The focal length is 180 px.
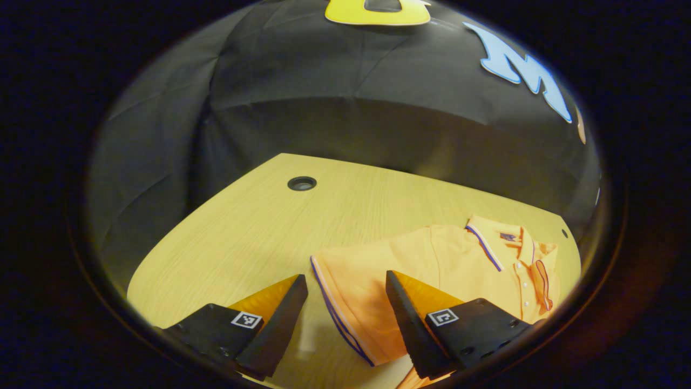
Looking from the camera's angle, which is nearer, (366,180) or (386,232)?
(386,232)

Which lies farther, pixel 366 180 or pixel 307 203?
pixel 366 180

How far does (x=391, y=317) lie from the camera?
115 mm

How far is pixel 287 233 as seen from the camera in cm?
20.3

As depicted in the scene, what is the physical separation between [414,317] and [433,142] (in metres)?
0.380

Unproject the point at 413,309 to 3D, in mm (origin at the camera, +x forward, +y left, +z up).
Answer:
(76, -41, -74)

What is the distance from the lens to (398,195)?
29.6 centimetres

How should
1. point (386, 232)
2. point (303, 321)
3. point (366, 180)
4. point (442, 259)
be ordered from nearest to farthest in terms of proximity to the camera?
point (303, 321) < point (442, 259) < point (386, 232) < point (366, 180)

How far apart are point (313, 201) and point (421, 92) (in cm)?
34.2

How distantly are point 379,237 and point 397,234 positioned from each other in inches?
1.00

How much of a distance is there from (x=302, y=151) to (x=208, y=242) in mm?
360

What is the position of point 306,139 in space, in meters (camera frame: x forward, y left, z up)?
(0.424, 0.103, 0.180)

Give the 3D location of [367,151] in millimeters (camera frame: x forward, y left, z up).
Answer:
(399, -55, 132)

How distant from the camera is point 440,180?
1.249 ft

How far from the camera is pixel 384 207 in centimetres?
26.5

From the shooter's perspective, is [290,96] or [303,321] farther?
[290,96]

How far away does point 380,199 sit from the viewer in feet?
0.927

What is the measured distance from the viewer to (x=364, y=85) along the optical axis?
11.87 inches

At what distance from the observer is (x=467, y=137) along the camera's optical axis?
0.294 m

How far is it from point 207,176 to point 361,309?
0.849 meters

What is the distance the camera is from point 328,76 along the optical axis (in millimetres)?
307

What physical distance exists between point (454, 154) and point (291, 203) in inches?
14.50

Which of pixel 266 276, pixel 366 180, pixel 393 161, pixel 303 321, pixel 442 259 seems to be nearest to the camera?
pixel 303 321
